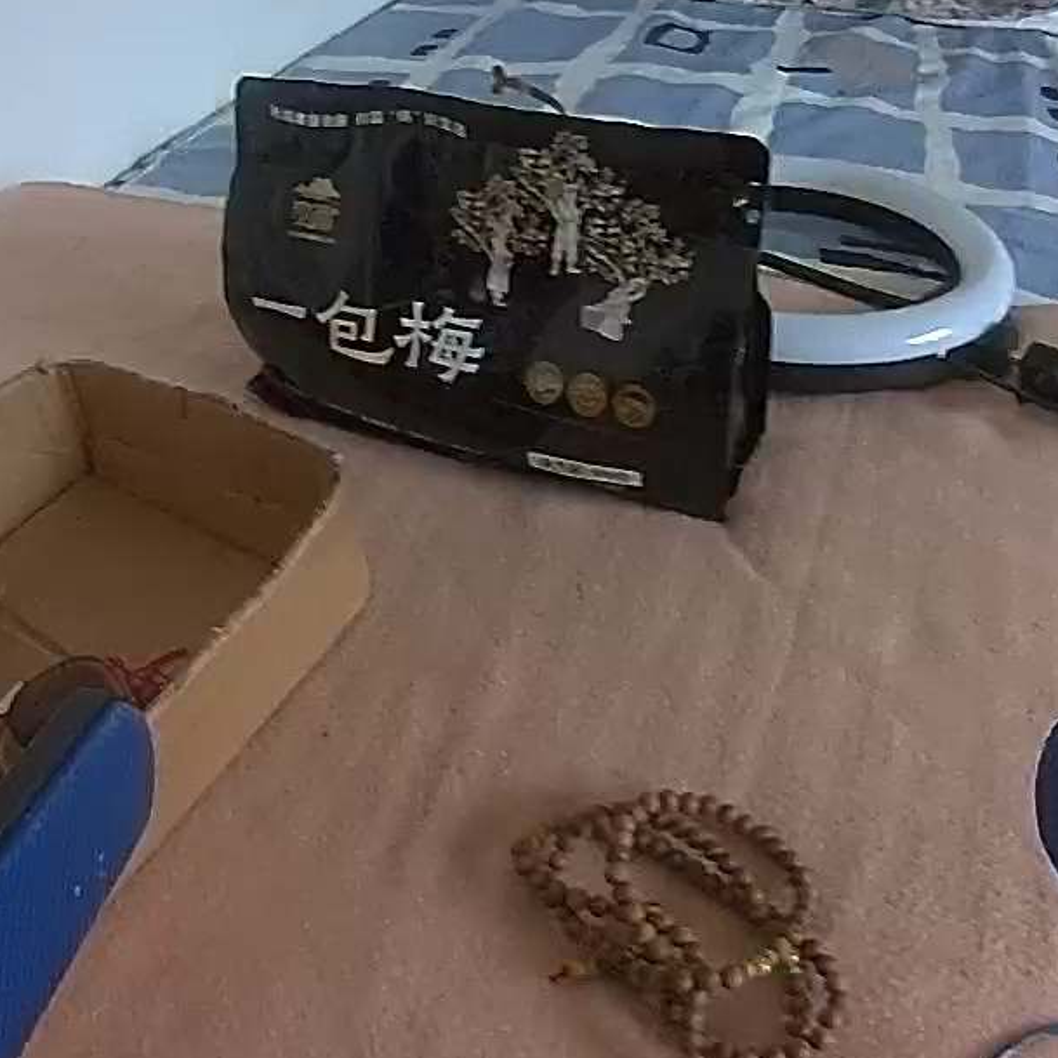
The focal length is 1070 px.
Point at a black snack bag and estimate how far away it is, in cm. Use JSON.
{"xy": [447, 273], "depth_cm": 42.7}
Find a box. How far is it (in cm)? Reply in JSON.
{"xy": [99, 509], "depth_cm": 41.6}
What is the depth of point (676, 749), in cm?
33.1
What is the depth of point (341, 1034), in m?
0.249
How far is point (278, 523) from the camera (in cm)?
38.8
